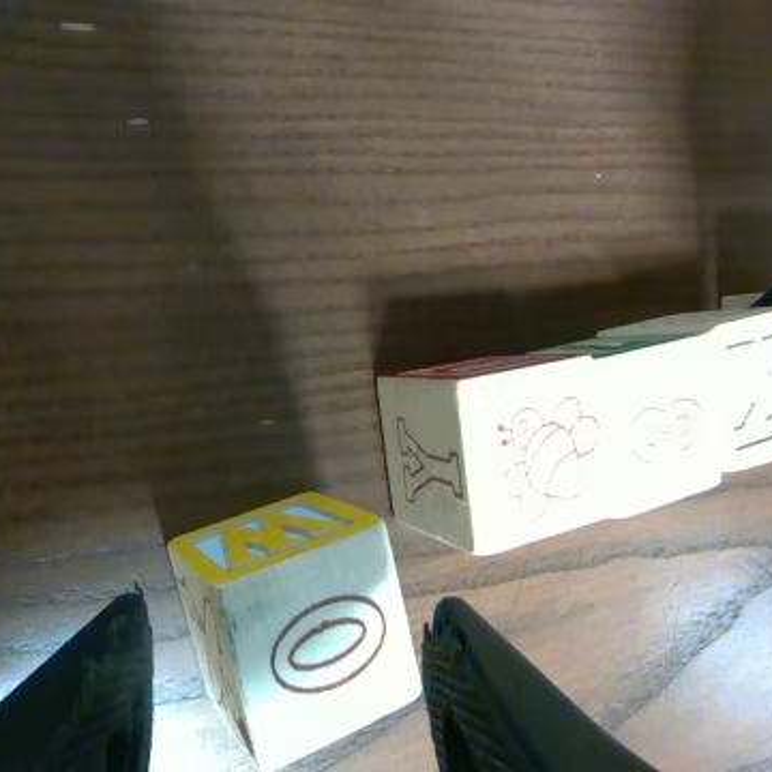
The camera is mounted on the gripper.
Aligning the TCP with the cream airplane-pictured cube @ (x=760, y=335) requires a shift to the right.
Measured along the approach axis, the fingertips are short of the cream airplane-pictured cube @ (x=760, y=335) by 6 cm.
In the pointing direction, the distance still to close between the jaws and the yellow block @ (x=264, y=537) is 2 cm.
